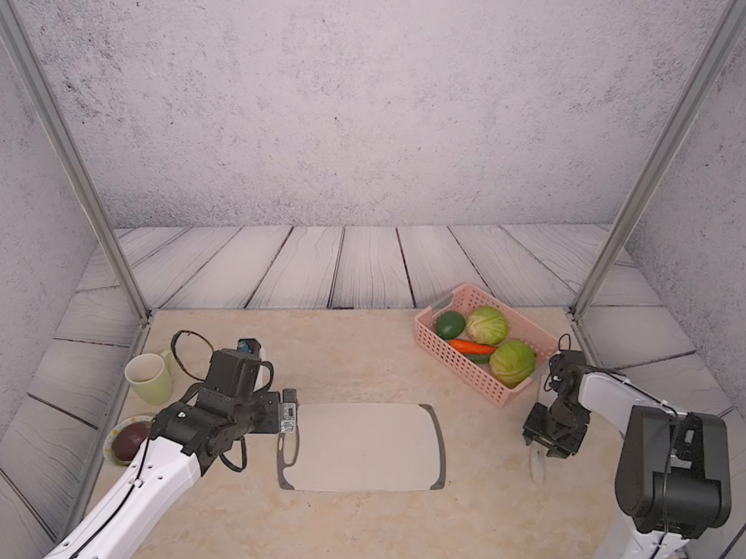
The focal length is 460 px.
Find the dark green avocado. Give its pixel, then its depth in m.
(449, 325), 1.150 m
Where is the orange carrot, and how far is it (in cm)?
(467, 347), 111.6 cm
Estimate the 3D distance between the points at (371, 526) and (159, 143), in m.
0.864
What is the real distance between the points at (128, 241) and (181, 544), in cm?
69.9
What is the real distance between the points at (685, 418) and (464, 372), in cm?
53.4
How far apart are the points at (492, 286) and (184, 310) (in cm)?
83.0
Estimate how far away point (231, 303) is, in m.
1.268
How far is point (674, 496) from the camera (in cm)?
50.5
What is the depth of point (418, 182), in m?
0.997
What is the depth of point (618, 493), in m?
0.550
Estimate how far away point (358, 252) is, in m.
1.134
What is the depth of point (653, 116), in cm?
89.5
